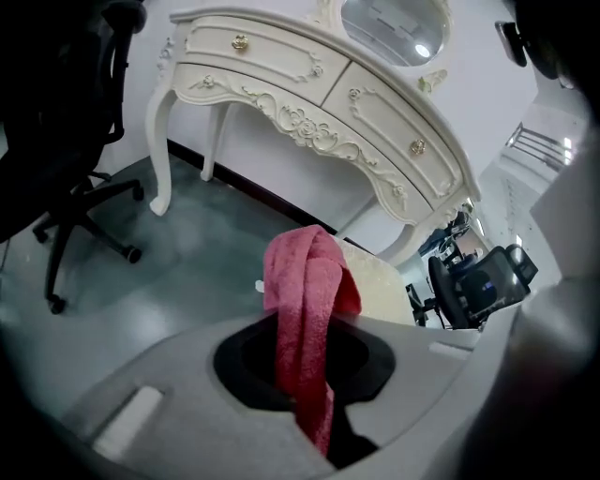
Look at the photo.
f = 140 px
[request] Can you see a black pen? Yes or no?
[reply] No
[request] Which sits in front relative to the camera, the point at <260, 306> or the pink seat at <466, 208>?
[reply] Pink seat not found
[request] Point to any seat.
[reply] <381, 280>
